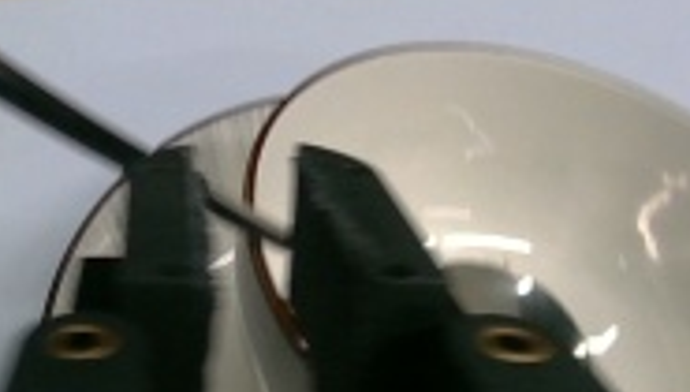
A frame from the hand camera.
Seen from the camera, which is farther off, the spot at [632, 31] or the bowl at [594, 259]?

spot at [632, 31]

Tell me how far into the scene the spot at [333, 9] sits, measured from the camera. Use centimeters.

32.2

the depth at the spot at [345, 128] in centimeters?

17.7

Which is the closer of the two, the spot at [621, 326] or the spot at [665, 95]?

spot at [621, 326]

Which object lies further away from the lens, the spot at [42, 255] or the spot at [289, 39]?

spot at [289, 39]

